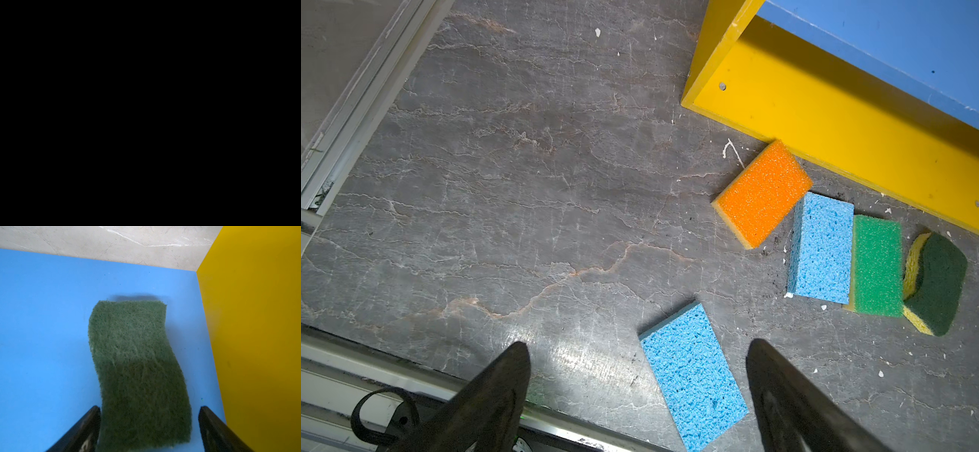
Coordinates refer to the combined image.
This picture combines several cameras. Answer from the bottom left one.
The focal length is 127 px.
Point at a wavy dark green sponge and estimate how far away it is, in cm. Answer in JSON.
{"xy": [134, 353], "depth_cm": 10.3}
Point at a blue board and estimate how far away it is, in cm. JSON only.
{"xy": [36, 343], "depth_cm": 11.4}
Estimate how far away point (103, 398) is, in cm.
8.9
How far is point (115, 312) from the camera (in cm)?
11.2
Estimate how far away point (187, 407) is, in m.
0.094
